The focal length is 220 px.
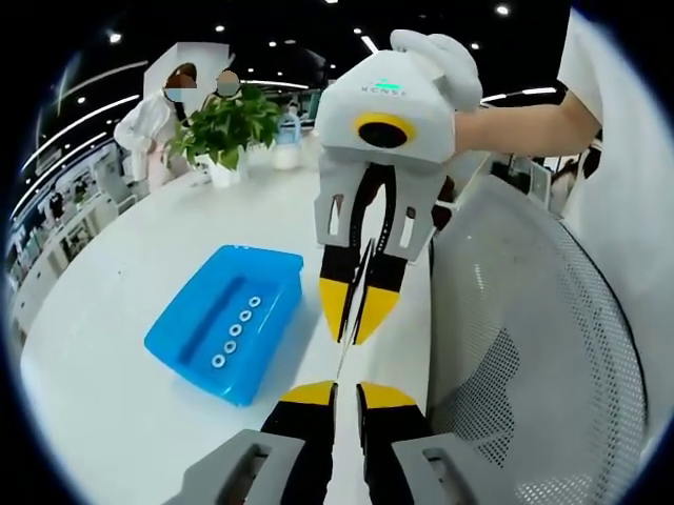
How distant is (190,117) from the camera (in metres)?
0.404

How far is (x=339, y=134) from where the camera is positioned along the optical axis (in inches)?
3.62

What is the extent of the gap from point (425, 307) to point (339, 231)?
17.3 centimetres

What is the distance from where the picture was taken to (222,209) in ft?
1.522

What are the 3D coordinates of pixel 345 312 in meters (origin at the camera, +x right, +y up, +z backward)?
(-0.002, -0.026, -0.149)

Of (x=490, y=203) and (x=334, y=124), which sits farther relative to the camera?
(x=490, y=203)

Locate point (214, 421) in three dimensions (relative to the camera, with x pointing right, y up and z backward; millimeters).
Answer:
(-127, -138, -145)

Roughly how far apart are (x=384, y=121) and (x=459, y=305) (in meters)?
0.239

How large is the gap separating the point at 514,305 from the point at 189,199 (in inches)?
32.33

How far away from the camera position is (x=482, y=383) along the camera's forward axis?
0.167 metres

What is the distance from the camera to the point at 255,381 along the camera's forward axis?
17.0 centimetres

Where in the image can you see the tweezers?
(357, 305)

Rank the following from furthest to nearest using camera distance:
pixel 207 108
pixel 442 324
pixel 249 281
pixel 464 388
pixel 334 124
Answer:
pixel 207 108, pixel 249 281, pixel 442 324, pixel 464 388, pixel 334 124

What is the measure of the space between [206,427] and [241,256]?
0.208 metres

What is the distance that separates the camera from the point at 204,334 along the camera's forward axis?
0.695 ft

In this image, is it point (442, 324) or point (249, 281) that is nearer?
point (442, 324)

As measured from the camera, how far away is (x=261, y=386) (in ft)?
0.592

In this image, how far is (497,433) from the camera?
0.376ft
